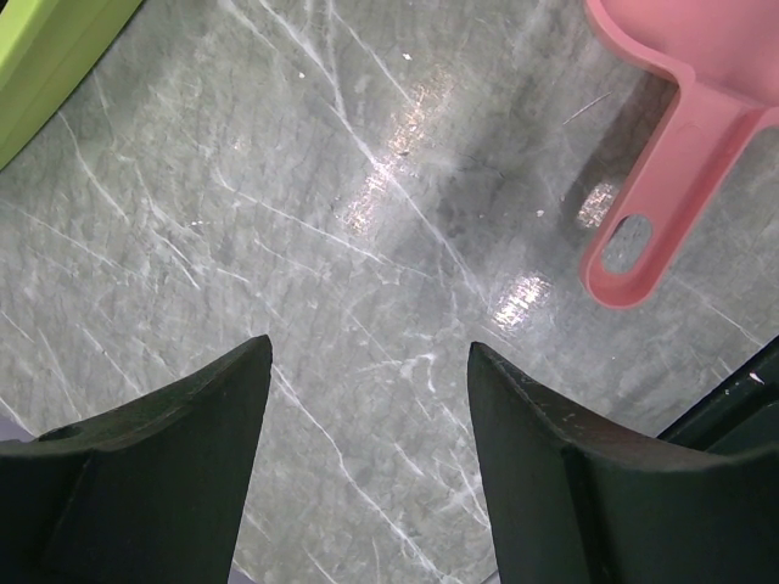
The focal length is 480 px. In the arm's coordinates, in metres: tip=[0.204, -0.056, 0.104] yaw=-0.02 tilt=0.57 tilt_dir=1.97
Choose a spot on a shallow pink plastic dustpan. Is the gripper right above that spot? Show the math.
Shallow pink plastic dustpan: at (715, 45)
Spot straight below the gripper: (428, 263)
Gap right in the picture ≈ 0.105 m
Gap up in the picture ≈ 0.094 m
Picture right, in the arm's axes = (cos(yaw), sin(yaw)) = (cos(-0.02), sin(-0.02)) = (1.000, -0.020)
Picture up, in the arm's axes = (-sin(yaw), cos(yaw)) = (0.020, 1.000)
Move = gap right × picture right + gap up × picture up = 0.105 × (1.000, -0.020) + 0.094 × (0.020, 1.000) = (0.107, 0.092) m
New position = tip + move = (0.204, -0.056) + (0.107, 0.092) = (0.311, 0.036) m
Length of the move = √(0.107² + 0.092²) = 0.141 m
Lined up (within 0.02 m)? 0.141 ≥ 0.02, so no
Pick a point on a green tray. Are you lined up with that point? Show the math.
Green tray: at (52, 39)
Spot straight below the gripper: (428, 263)
Gap right in the picture ≈ -0.138 m
Gap up in the picture ≈ 0.096 m
Picture right, in the arm's axes = (cos(yaw), sin(yaw)) = (cos(-0.02), sin(-0.02)) = (1.000, -0.020)
Picture up, in the arm's axes = (-sin(yaw), cos(yaw)) = (0.020, 1.000)
Move = gap right × picture right + gap up × picture up = -0.138 × (1.000, -0.020) + 0.096 × (0.020, 1.000) = (-0.136, 0.099) m
New position = tip + move = (0.204, -0.056) + (-0.136, 0.099) = (0.068, 0.043) m
Length of the move = √((-0.136)² + 0.099²) = 0.168 m
Lined up (within 0.02 m)? 0.168 ≥ 0.02, so no
